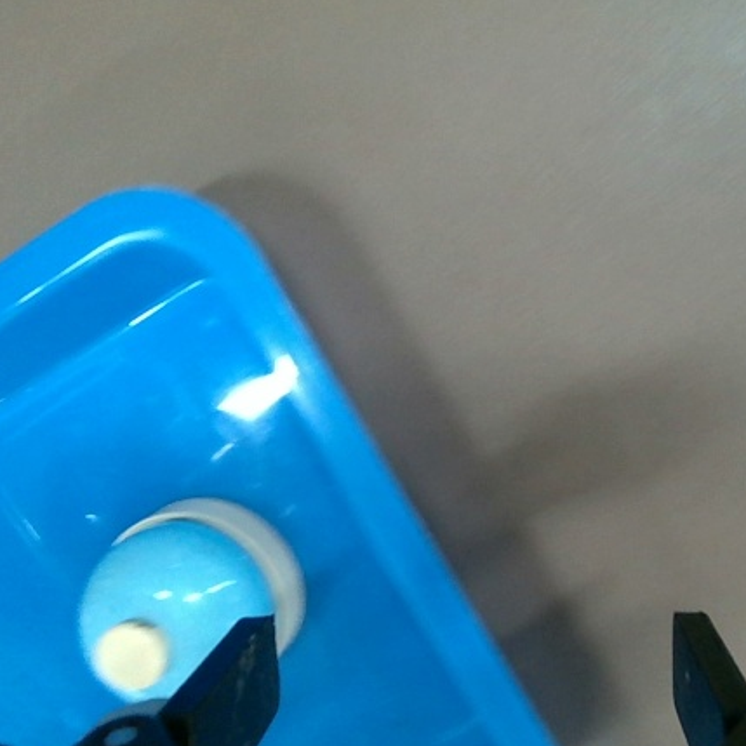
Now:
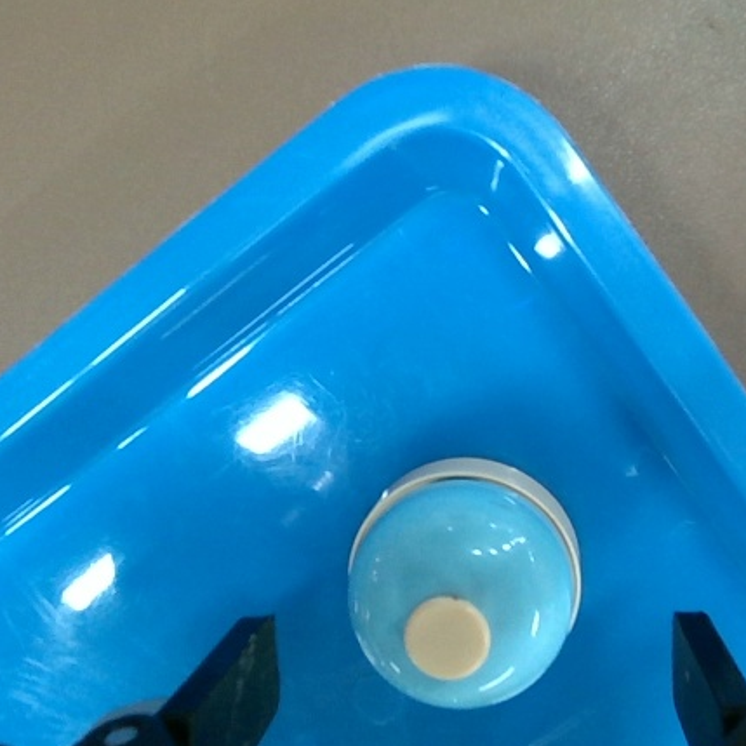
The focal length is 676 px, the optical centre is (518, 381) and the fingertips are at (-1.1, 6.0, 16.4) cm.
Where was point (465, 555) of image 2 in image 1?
[159, 588]
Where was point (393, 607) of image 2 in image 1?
[99, 627]
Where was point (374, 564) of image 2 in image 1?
[95, 590]
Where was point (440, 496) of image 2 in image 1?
[153, 538]
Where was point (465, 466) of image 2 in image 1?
[188, 508]
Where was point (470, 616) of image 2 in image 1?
[152, 637]
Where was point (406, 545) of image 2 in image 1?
[116, 578]
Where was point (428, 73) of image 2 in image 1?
[146, 197]
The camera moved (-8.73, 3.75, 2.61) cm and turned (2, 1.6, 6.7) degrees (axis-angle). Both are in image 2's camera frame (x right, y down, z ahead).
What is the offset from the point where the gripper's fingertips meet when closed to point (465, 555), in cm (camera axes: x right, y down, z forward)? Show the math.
Match in image 1: (159, 588)
Lens distortion: small
Corrected for the turn = (159, 588) rotated by (-2, -1.6, -6.7) degrees = (159, 660)
Disparity in x = 159 - 465 = -306 px
Pixels from centre = 159 - 518 = -359 px
Depth = (focal length × move right - pixels from centre × move ahead) / disparity = (676 × (-8.73) - (-359) × 2.61) / (-306) = (-5901.48 - (-936.99)) / (-306) = -4964.49 / (-306) = 16.2 cm
Right of the camera = (x - centre x) × depth / focal length = (465 - 518) × 16.2 / 676 = -1.3 cm
Down from the camera = (y - centre y) × depth / focal length = (555 - 381) × 16.2 / 676 = 4.2 cm
Offset = (right, down, depth) - fingertips = (-1.3, 4.2, 16.2) - (-1.1, 6.0, 16.4) = (-0.2, -1.8, -0.2) cm
Between the fingers? no
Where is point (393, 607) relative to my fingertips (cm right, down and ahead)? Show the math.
Match in image 1: (99, 627)
Lens distortion: small
Corrected for the turn = (99, 627) rotated by (-2, -1.6, -6.7) degrees = (100, 709)
Disparity in x = 100 - 393 = -293 px
Pixels from centre = 100 - 518 = -418 px
Depth = (focal length × move right - pixels from centre × move ahead) / disparity = (676 × (-8.73) - (-418) × 2.61) / (-293) = (-5901.48 - (-1090.98)) / (-293) = -4810.5 / (-293) = 16.4 cm
Right of the camera = (x - centre x) × depth / focal length = (393 - 518) × 16.4 / 676 = -3.0 cm
Down from the camera = (y - centre y) × depth / focal length = (607 - 381) × 16.4 / 676 = 5.5 cm
Offset = (right, down, depth) - fingertips = (-3.0, 5.5, 16.4) - (-1.1, 6.0, 16.4) = (-1.9, -0.5, 0.0) cm
Between the fingers? yes
